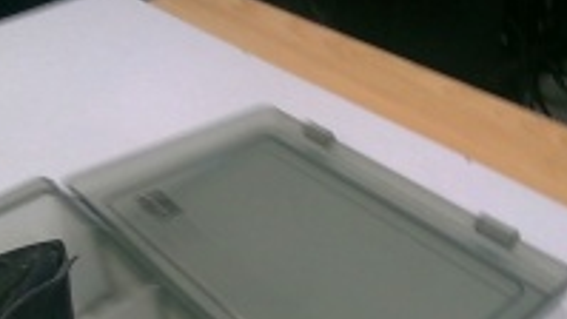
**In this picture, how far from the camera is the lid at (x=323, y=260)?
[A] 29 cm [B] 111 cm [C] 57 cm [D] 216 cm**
A

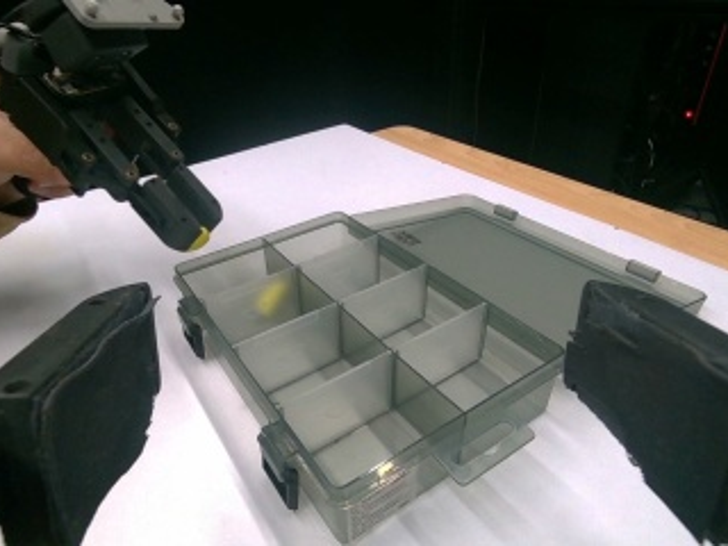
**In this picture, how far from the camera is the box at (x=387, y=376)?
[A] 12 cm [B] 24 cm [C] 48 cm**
B

